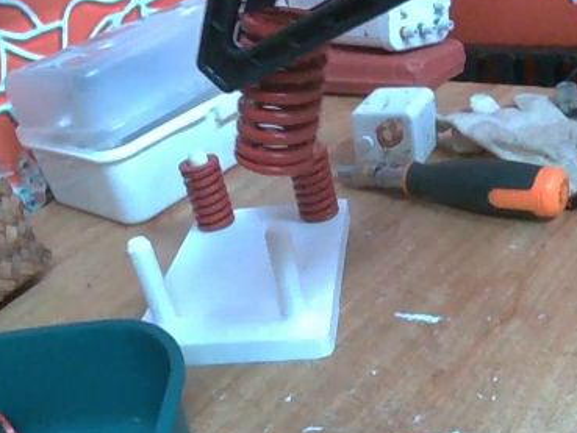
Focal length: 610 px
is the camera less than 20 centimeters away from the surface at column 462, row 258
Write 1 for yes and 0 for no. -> 0
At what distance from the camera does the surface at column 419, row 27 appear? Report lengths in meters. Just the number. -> 0.671
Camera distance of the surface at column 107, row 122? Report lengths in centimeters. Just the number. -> 48.4
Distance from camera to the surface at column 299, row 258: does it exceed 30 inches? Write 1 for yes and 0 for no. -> 0
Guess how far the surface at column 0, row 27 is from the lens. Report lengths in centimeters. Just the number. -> 59.2
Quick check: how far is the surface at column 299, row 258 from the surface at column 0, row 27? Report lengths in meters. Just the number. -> 0.400
